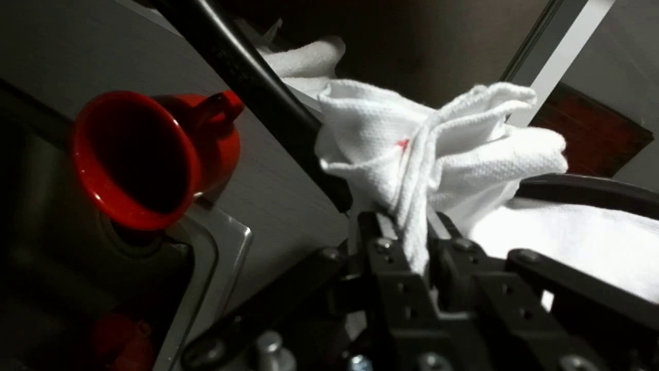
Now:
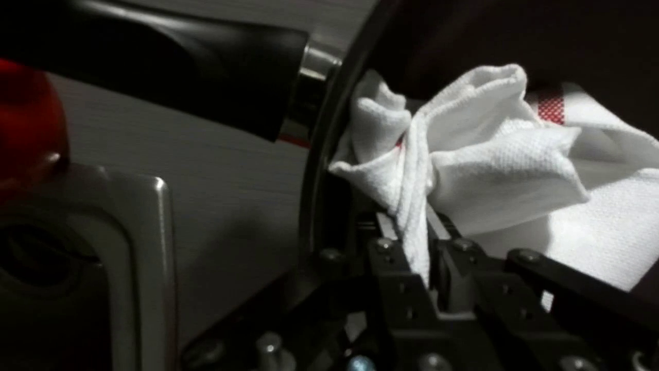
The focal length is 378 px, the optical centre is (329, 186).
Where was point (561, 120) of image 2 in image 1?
hidden
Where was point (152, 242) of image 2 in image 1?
[233, 263]
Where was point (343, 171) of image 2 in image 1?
moved
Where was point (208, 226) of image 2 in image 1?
[269, 267]
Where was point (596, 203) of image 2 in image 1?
hidden
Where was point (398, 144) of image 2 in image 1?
moved
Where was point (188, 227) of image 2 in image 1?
[257, 262]
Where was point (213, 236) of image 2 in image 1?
[269, 274]
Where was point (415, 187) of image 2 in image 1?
moved
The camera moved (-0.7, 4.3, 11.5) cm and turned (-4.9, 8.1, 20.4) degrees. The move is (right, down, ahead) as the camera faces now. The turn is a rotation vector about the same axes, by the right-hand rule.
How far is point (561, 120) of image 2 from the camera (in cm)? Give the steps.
Same point in image 1: hidden, so can't triangulate
Estimated depth ~ 17.2 cm
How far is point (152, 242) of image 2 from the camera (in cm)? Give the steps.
Same point in image 1: (233, 263)
Lens distortion: small
Without the rotation = (233, 263) rotated by (4.9, -8.1, -20.4) degrees = (206, 272)
Shift in x = 206 - 152 = 54 px
Pixels from centre = 206 - 329 = -123 px
Depth = (focal length * move right - pixels from centre * move ahead) / shift = (378 * (-0.7) - (-123) * 11.5) / 54 = (-264.6 - (-1414.5)) / 54 = 1149.9 / 54 = 21.3 cm
